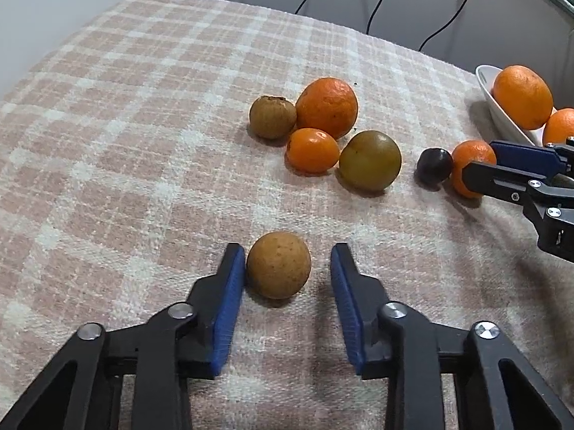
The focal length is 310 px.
Should the camera swing left or right to carry the pink checked cloth @ (104, 189) away from the centre of the view?
=> right
Plotting raw top-origin pixel (x, y) centers on a standard y-up chart, which point sits nearer the chart's top, the tangerine @ (326, 104) or the small brown round fruit @ (278, 261)?
=> the small brown round fruit
